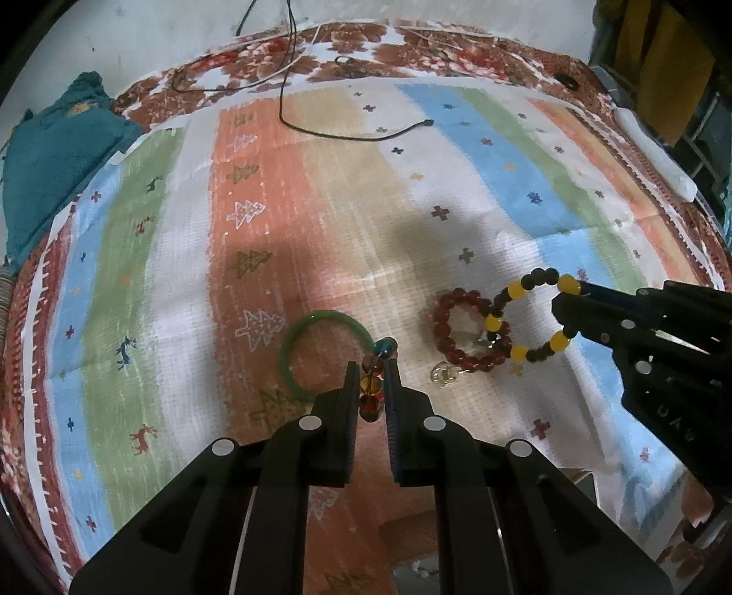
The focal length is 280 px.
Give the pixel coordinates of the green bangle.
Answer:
(320,355)

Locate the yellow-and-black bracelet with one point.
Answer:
[535, 316]

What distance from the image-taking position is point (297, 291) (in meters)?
0.227

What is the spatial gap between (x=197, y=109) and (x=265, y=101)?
0.151m

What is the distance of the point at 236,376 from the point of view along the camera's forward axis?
19.2 centimetres

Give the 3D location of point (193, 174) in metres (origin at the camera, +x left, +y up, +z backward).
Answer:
(0.229, 0.165, -0.282)

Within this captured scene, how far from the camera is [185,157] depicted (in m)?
0.297

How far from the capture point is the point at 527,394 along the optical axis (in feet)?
0.659

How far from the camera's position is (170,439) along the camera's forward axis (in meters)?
0.163

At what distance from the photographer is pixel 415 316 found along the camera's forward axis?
22.6 centimetres

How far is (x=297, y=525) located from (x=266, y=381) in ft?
0.546

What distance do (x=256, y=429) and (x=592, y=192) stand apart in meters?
0.545

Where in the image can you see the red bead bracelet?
[467, 337]

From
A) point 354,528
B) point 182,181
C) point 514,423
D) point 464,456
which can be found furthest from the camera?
point 182,181

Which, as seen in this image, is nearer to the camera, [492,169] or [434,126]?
[492,169]

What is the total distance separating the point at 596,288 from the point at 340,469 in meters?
0.143

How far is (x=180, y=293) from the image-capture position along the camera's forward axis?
0.214m

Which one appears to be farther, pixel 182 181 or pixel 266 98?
pixel 266 98

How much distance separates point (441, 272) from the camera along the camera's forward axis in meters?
0.243

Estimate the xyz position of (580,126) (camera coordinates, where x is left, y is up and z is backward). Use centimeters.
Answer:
(-53.7, 45.0, -46.1)
